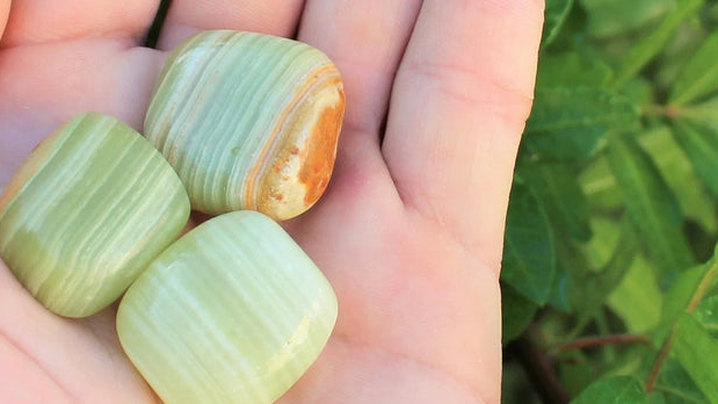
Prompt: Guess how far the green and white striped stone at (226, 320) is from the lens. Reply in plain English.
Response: The green and white striped stone at (226, 320) sits about 328 mm away.

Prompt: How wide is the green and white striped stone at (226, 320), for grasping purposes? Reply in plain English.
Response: Just about 30 mm.

